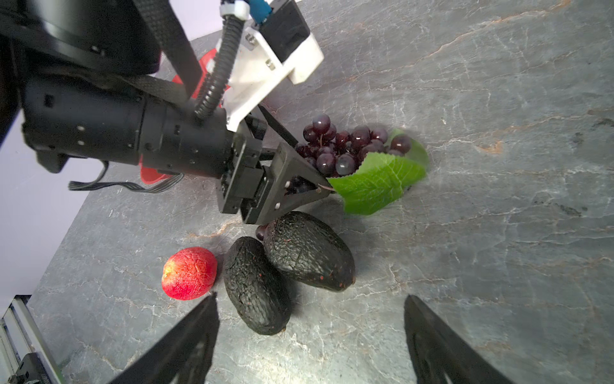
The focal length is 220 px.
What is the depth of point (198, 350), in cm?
8.1
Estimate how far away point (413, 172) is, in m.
0.182
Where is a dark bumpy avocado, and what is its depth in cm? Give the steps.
Location: (256, 288)
Opposite edges: (229, 248), (283, 329)
Size in the image = √((283 - 229)² + (329 - 248)²) = 97 px
True size ≈ 8.7 cm
Depth = focal length · true size / size in the image = 220 · 8.7 / 97 = 19.7 cm
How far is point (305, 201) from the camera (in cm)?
20.4
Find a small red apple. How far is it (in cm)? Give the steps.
Location: (190, 268)
Opposite edges: (163, 269), (215, 277)
Size in the image = √((215 - 163)² + (277 - 269)²) = 53 px
True size ≈ 5.7 cm
Depth = focal length · true size / size in the image = 220 · 5.7 / 53 = 23.7 cm
